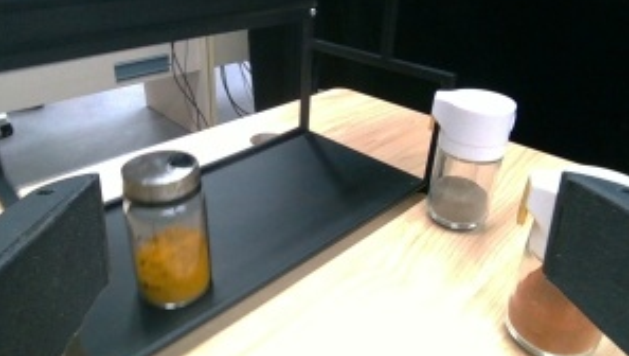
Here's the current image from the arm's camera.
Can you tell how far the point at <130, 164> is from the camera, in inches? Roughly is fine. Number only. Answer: 12
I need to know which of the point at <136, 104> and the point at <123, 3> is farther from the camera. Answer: point at <136, 104>
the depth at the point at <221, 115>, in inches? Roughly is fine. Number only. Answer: 82
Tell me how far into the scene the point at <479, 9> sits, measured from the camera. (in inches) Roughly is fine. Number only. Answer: 36
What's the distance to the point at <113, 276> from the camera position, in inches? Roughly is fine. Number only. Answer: 14
